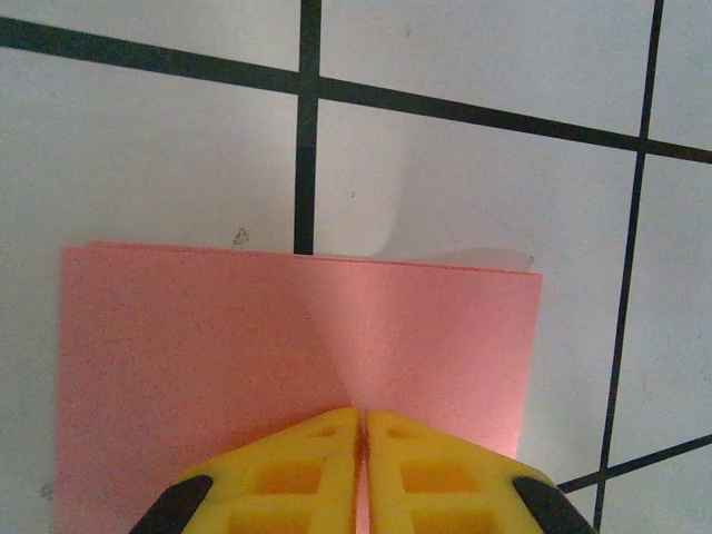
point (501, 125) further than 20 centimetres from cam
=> Nope
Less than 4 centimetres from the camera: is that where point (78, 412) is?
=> Nope
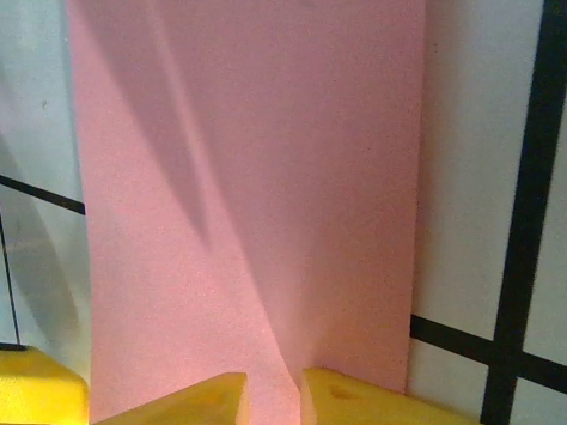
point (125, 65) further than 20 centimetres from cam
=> Nope
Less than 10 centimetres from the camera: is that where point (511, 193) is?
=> Yep
